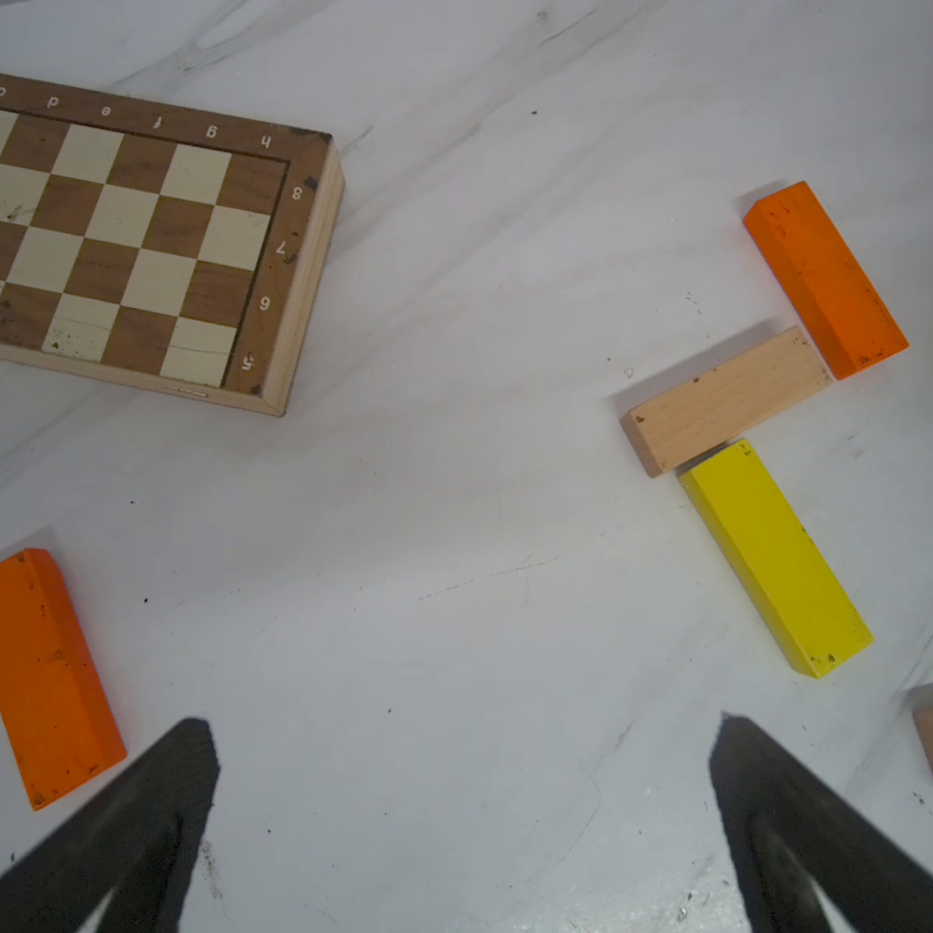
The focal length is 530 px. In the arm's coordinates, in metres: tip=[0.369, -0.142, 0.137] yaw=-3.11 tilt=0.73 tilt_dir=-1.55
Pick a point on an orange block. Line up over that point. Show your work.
Orange block: at (35, 652)
Spot straight below the gripper: (465, 667)
Gap right in the image ~ -0.167 m
Gap up in the image ~ 0.007 m
Image right, in the arm's axes = (cos(yaw), sin(yaw)) = (cos(-3.11), sin(-3.11)) = (-1.000, -0.032)
Image up, in the arm's axes = (-sin(yaw), cos(yaw)) = (0.032, -1.000)
Move = gap right * image right + gap up * image up = -0.167 * (-1.000, -0.032) + 0.007 * (0.032, -1.000) = (0.167, -0.002) m
Target = tip + move = (0.369, -0.142) + (0.167, -0.002) = (0.536, -0.144) m
Distance to move = sqrt(0.167**2 + (-0.002)**2) = 0.167 m
Lined up before the move (within 0.02 m)? 0.167 >= 0.02, so no
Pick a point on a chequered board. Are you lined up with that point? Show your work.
Chequered board: at (30, 231)
Spot straight below the gripper: (465, 667)
Gap right in the image ~ -0.187 m
Gap up in the image ~ 0.170 m
Image right, in the arm's axes = (cos(yaw), sin(yaw)) = (cos(-3.11), sin(-3.11)) = (-1.000, -0.032)
Image up, in the arm's axes = (-sin(yaw), cos(yaw)) = (0.032, -1.000)
Move = gap right * image right + gap up * image up = -0.187 * (-1.000, -0.032) + 0.170 * (0.032, -1.000) = (0.192, -0.164) m
Target = tip + move = (0.369, -0.142) + (0.192, -0.164) = (0.561, -0.306) m
Distance to move = sqrt(0.192**2 + (-0.164)**2) = 0.253 m
Lined up (within 0.02 m)? 0.253 >= 0.02, so no
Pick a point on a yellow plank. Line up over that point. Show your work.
Yellow plank: at (746, 510)
Spot straight below the gripper: (465, 667)
Gap right in the image ~ 0.118 m
Gap up in the image ~ 0.058 m
Image right, in the arm's axes = (cos(yaw), sin(yaw)) = (cos(-3.11), sin(-3.11)) = (-1.000, -0.032)
Image up, in the arm's axes = (-sin(yaw), cos(yaw)) = (0.032, -1.000)
Move = gap right * image right + gap up * image up = 0.118 * (-1.000, -0.032) + 0.058 * (0.032, -1.000) = (-0.116, -0.062) m
Target = tip + move = (0.369, -0.142) + (-0.116, -0.062) = (0.253, -0.204) m
Distance to move = sqrt((-0.116)**2 + (-0.062)**2) = 0.132 m
Lined up before the move (within 0.02 m)? 0.132 >= 0.02, so no
